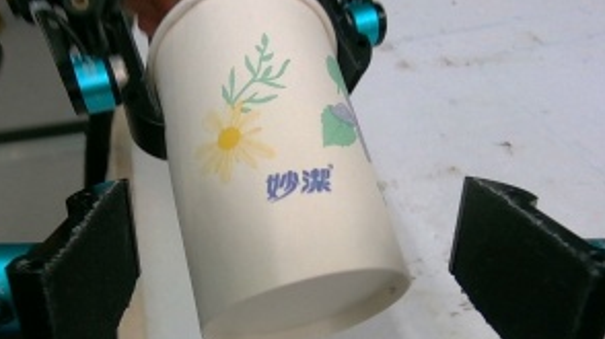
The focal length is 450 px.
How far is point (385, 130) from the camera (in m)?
0.331
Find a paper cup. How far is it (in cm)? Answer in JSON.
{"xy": [297, 264], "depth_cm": 9.2}
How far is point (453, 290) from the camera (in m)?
0.235
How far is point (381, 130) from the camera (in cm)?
33.2
